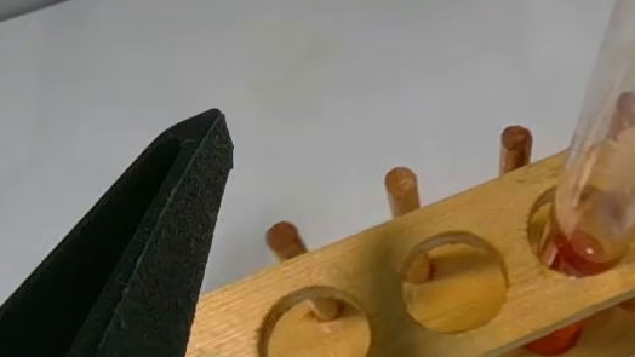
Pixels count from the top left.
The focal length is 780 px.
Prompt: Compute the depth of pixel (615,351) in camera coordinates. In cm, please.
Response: 22.2 centimeters

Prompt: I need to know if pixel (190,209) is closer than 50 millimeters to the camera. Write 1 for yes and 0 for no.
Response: 0

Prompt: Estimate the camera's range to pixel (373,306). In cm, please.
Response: 16.4 centimeters

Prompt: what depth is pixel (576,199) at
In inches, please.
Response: 5.8 inches

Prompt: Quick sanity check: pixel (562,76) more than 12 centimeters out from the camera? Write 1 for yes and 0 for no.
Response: 1

